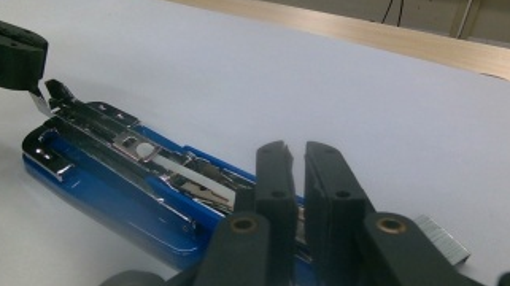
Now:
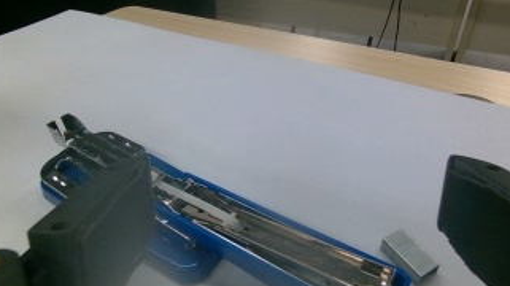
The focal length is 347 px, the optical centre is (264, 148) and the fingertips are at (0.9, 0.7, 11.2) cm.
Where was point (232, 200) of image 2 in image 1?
[238, 177]
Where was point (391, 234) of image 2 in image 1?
[415, 219]
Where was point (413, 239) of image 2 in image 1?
[439, 225]
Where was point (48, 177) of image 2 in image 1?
[31, 149]
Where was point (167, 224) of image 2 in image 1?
[164, 203]
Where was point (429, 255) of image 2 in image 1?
[458, 242]
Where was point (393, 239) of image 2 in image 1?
[418, 224]
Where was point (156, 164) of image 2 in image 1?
[151, 137]
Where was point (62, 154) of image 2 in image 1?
[47, 125]
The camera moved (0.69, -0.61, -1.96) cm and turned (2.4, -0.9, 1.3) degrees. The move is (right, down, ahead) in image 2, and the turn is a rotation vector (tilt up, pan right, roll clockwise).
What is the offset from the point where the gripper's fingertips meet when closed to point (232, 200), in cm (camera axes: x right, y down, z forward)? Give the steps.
In image 1: (238, 177)
Lens distortion: small
Without the rotation = (238, 177) rotated by (-2.4, 0.9, -1.3) degrees = (244, 192)
Shift in x = 244 - 232 = 12 px
Pixels from centre = 244 - 264 = -20 px
Depth = (focal length * move right - pixels from centre * move ahead) / shift = (347 * 0.69 - (-20) * (-1.96)) / 12 = (239.43 - 39.2) / 12 = 200.23 / 12 = 16.7 cm
Right of the camera = (x - centre x) * depth / focal length = (232 - 264) * 16.7 / 347 = -1.5 cm
Down from the camera = (y - centre y) * depth / focal length = (200 - 148) * 16.7 / 347 = 2.5 cm
Offset = (right, down, depth) - fingertips = (-1.5, 2.5, 16.7) - (0.9, 0.7, 11.2) = (-2.4, 1.8, 5.5) cm
If I closed now, would that point be between the fingertips? no
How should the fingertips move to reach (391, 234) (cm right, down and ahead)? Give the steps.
In image 1: (415, 219)
Lens distortion: small
Without the rotation = (415, 219) rotated by (-2.4, 0.9, -1.3) degrees = (425, 231)
Shift in x = 425 - 391 = 34 px
Pixels from centre = 425 - 264 = 161 px
Depth = (focal length * move right - pixels from centre * move ahead) / shift = (347 * 0.69 - 161 * (-1.96)) / 34 = (239.43 - (-315.56)) / 34 = 554.99 / 34 = 16.3 cm
Right of the camera = (x - centre x) * depth / focal length = (391 - 264) * 16.3 / 347 = 6.0 cm
Down from the camera = (y - centre y) * depth / focal length = (234 - 148) * 16.3 / 347 = 4.0 cm
Offset = (right, down, depth) - fingertips = (6.0, 4.0, 16.3) - (0.9, 0.7, 11.2) = (5.1, 3.3, 5.1) cm
If I closed now, would that point be between the fingertips? no
